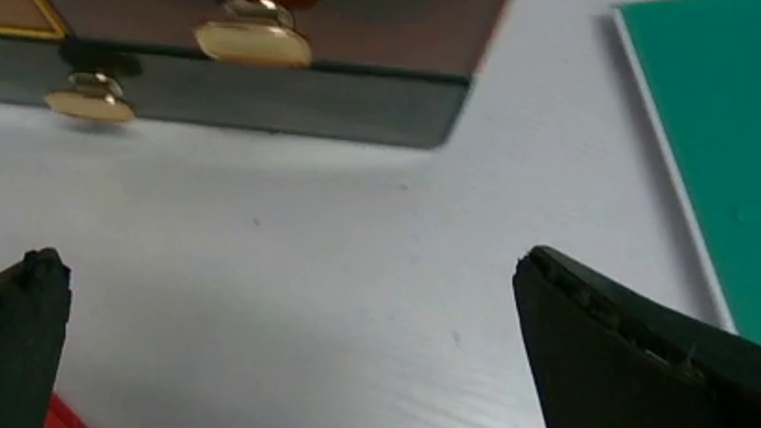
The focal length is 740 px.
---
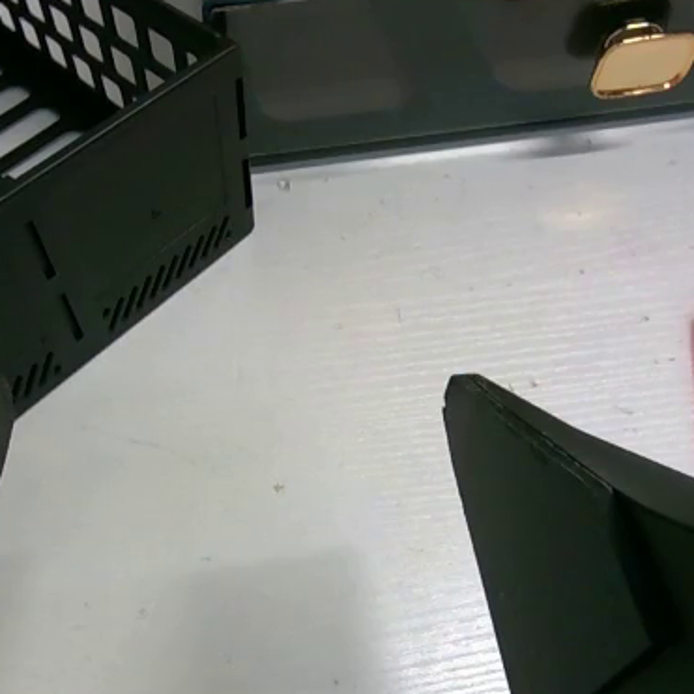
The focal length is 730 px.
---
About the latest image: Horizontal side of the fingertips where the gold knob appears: right
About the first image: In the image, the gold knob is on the left.
